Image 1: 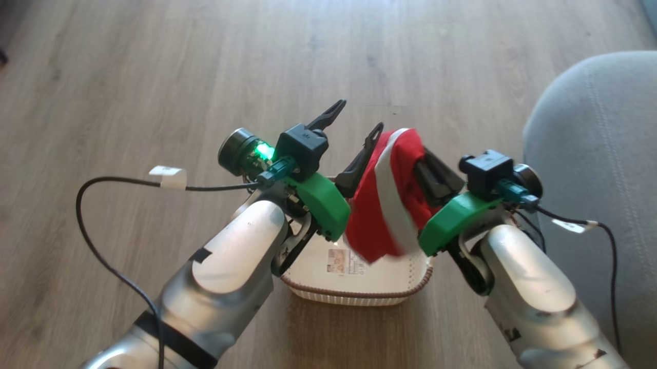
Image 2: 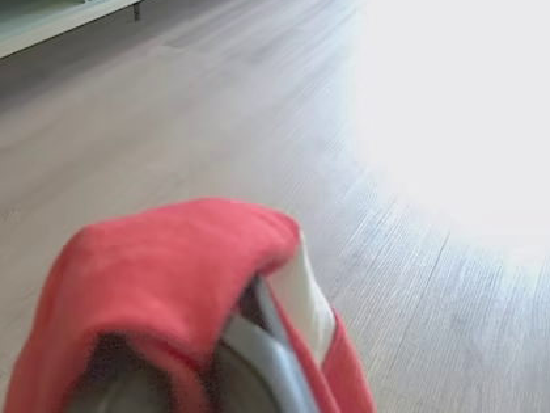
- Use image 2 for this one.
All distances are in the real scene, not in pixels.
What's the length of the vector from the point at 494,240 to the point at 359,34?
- Somewhere around 0.97 metres.
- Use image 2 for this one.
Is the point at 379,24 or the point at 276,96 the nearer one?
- The point at 276,96 is closer to the camera.
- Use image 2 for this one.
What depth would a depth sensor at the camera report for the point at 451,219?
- I'd say 1.12 metres.
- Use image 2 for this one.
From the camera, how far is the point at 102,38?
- I'd estimate 1.82 metres.
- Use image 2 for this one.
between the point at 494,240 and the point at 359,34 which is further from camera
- The point at 359,34.
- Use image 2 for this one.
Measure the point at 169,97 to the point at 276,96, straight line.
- Straight line: 0.25 metres.
